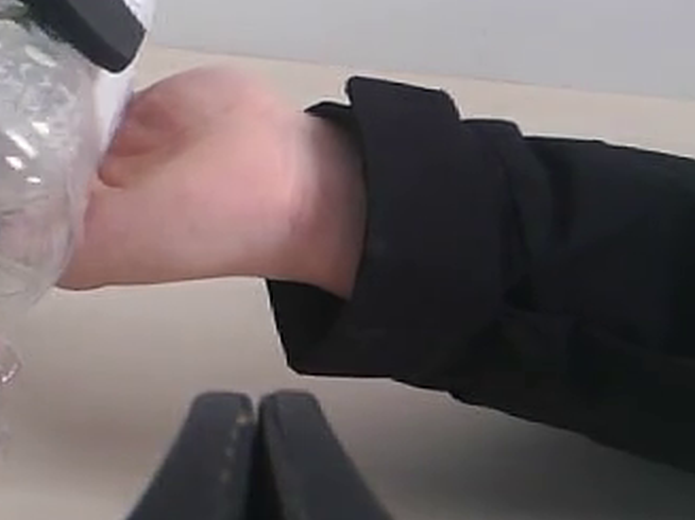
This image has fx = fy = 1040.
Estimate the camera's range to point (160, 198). About 27.0 centimeters
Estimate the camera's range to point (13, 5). About 24.4 centimeters
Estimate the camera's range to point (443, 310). About 29.9 centimeters
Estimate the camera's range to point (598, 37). About 64.4 centimeters
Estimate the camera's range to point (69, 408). About 38.0 centimeters
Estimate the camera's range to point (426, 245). About 29.2 centimeters
